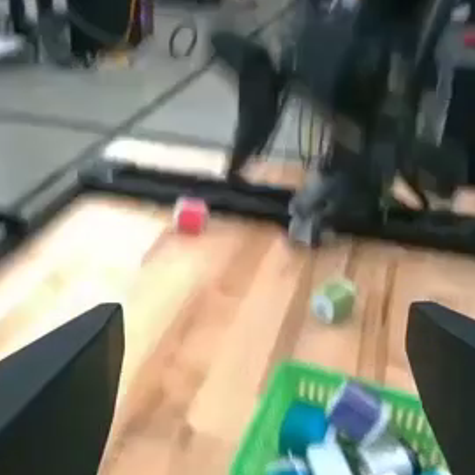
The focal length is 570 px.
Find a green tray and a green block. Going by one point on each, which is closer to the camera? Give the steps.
Green tray: pixel (343, 447), depth ≈ 38.4 cm
Green block: pixel (333, 301), depth ≈ 53.8 cm
Comparison: 38.4 < 53.8
Closer: green tray
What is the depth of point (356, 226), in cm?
68.5
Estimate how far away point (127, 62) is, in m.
4.713
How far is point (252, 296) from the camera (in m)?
0.584
